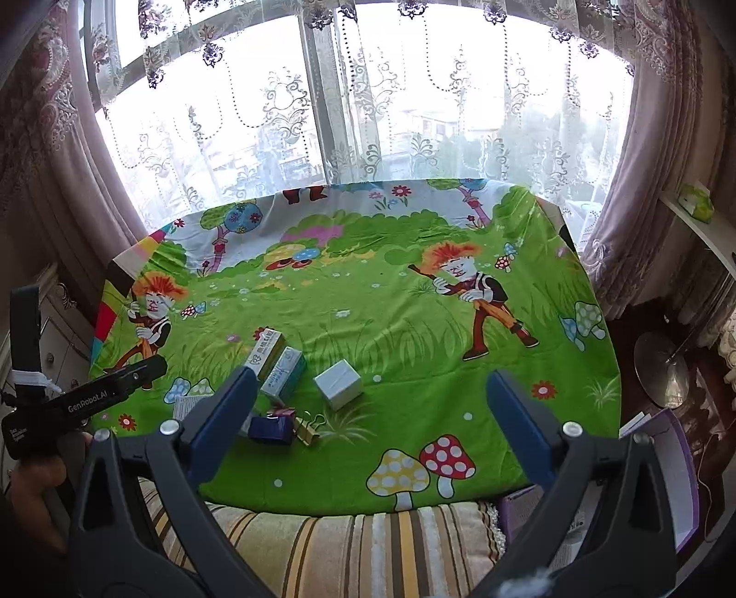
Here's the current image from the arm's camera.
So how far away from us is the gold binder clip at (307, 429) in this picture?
28.0 centimeters or so.

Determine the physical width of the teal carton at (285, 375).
About 3.5 centimeters, judging by the image.

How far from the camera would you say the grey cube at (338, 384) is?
I'd estimate 29.5 centimeters.

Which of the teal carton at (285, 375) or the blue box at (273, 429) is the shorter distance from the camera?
The blue box is the nearer one.

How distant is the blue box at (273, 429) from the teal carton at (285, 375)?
They're about 6.9 centimeters apart.

